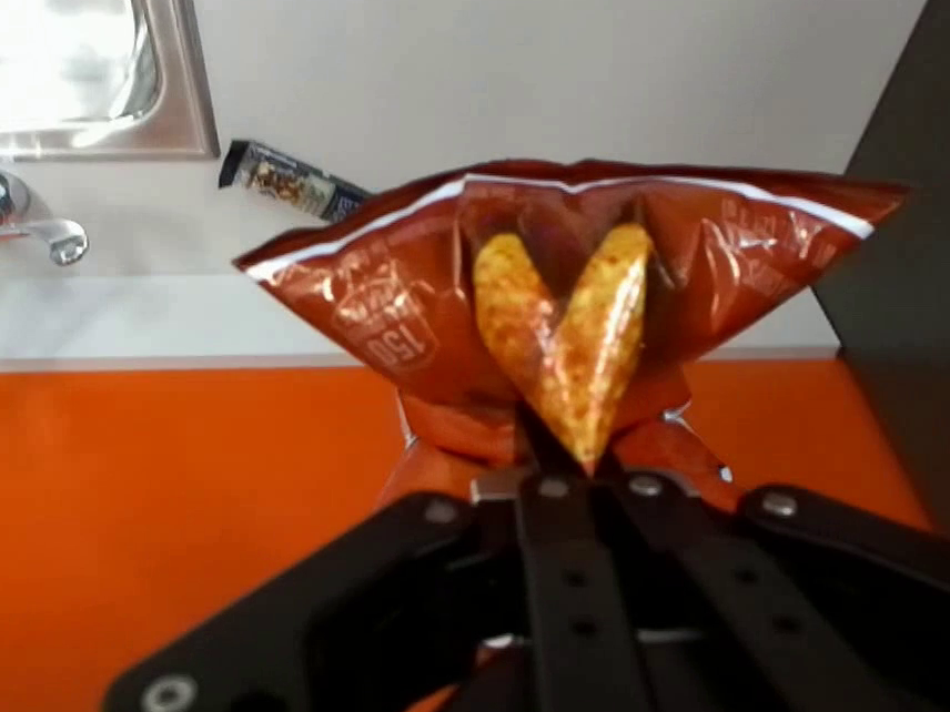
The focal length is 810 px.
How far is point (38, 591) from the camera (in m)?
0.575
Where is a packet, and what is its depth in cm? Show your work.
Pixel: (529, 281)
Edge pixels: (558, 437), (574, 164)
Size in the image = √((574 − 558)² + (437 − 164)²) = 273 px
True size ≈ 5.1 cm
Depth = focal length × true size / size in the image = 810 × 5.1 / 273 = 15.1 cm
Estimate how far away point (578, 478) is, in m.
0.134
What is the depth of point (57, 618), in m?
0.563
